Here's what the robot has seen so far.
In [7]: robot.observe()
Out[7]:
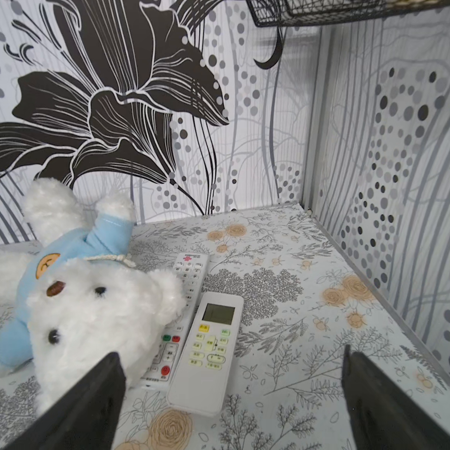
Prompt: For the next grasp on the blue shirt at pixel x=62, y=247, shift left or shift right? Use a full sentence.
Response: Relative to my fingers, the blue shirt at pixel x=62, y=247 is on my left.

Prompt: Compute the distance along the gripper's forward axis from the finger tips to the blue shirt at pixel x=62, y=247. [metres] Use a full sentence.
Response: To be level with the blue shirt at pixel x=62, y=247, the gripper must still advance 0.183 meters.

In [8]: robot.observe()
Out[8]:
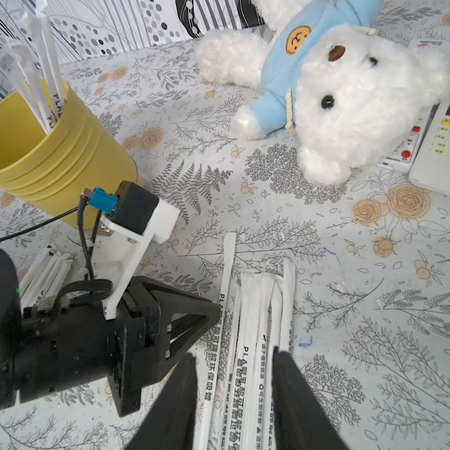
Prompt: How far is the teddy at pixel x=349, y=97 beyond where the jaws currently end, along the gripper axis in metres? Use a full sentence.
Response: The axial distance from the jaws to the teddy at pixel x=349, y=97 is 0.193 meters.

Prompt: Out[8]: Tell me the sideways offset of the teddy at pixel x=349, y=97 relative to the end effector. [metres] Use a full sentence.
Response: The sideways correction needed to align the end effector with the teddy at pixel x=349, y=97 is 0.101 meters to the right.

